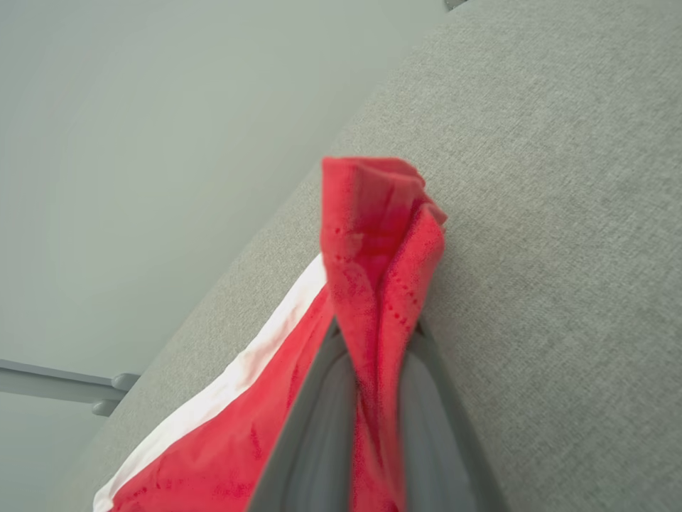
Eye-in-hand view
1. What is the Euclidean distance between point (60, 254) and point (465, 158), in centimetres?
57.7 cm
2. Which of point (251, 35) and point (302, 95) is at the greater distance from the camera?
point (302, 95)
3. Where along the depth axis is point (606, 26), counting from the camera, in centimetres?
17.1 cm
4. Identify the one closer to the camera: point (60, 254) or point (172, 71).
point (172, 71)
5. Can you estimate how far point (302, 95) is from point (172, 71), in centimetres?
17.6 cm
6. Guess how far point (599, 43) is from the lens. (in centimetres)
16.9 cm
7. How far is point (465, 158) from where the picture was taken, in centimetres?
18.8 cm
